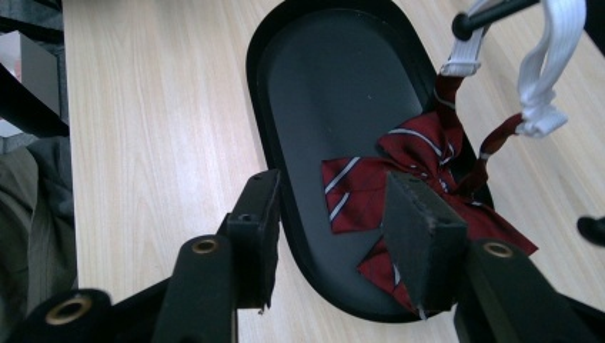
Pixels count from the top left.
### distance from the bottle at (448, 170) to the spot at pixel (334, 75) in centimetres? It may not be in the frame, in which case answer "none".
none

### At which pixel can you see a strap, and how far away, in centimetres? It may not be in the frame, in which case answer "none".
(548, 65), 10.0 cm

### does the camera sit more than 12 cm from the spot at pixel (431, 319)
Yes

